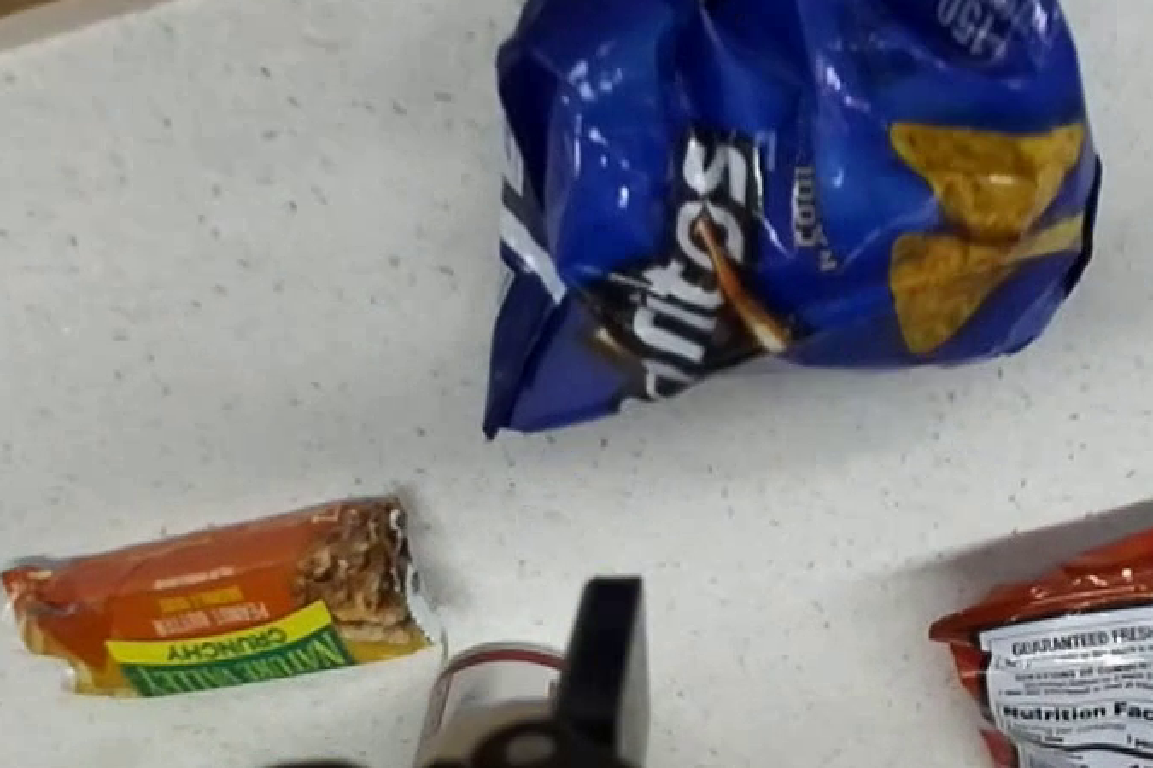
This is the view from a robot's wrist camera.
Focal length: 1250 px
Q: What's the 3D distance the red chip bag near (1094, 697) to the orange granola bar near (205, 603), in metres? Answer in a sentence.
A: The distance separating the red chip bag near (1094, 697) and the orange granola bar near (205, 603) is roughly 0.235 m.
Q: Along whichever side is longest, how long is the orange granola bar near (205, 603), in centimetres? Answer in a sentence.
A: Physically, the orange granola bar near (205, 603) is about 11.4 cm in length.
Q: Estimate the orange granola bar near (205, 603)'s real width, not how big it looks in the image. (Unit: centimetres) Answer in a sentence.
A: The breadth of the orange granola bar near (205, 603) is about 4.4 cm.
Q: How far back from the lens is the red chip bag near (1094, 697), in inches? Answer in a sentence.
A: From where the picture was taken, the red chip bag near (1094, 697) is about 12.9 in away.
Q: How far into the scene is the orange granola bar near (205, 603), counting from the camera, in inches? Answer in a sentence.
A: The orange granola bar near (205, 603) sits 13.1 in from the camera.
